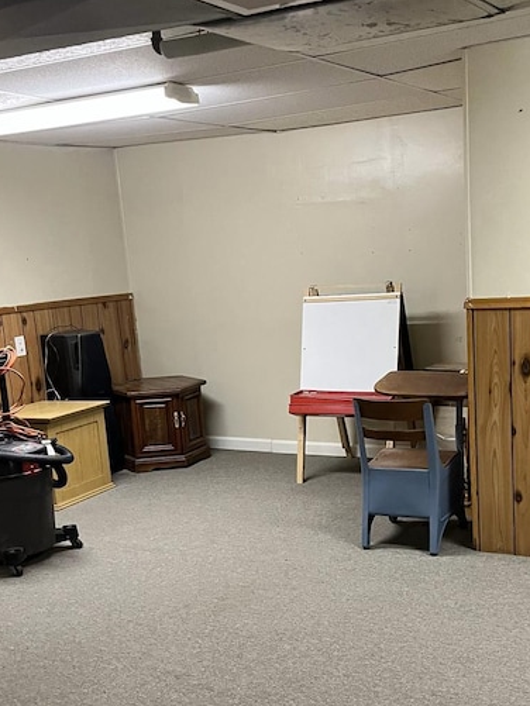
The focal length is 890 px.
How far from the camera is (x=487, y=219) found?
3.85 m

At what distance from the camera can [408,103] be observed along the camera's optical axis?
518 centimetres

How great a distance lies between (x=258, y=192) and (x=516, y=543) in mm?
3149

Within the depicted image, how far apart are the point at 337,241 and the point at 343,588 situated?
2755 mm

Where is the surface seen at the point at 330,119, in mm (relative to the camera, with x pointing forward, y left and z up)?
(5644, -410, 1428)

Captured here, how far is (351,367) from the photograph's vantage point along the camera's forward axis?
5419 millimetres

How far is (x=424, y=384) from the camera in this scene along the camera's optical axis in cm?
444

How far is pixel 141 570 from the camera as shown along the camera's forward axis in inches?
165

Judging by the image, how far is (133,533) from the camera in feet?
15.6

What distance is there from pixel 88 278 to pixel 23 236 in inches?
24.0

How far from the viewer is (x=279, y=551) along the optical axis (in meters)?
4.27

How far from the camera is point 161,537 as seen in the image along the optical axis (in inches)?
183

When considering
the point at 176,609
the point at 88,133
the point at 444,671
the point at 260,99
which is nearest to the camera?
the point at 444,671

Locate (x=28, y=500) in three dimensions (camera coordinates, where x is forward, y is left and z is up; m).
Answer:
(4.32, 1.13, -0.71)

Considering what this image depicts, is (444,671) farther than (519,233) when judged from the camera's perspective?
No

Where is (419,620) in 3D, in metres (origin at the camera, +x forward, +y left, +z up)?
(3.36, -0.60, -1.04)

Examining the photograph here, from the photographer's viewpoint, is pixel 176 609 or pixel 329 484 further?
pixel 329 484

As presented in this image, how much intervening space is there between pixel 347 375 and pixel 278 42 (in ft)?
11.5

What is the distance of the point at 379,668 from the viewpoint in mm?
3003

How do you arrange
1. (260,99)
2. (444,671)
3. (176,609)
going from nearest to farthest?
(444,671), (176,609), (260,99)

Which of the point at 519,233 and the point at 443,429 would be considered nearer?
the point at 519,233

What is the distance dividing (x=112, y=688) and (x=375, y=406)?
66.4 inches

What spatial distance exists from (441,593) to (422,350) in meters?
2.29
